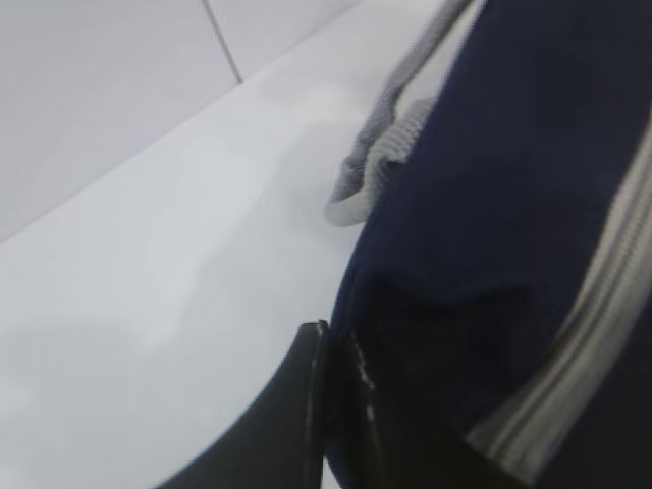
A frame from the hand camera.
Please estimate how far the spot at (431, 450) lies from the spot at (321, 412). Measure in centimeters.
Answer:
about 2.1 centimeters
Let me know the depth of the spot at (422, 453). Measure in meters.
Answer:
about 0.068 meters
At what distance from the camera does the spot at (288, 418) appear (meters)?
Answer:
about 0.078 meters
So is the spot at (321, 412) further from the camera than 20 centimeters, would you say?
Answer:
no
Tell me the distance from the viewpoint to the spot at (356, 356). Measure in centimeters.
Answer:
about 9.8 centimeters
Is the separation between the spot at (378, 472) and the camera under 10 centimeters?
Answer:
yes
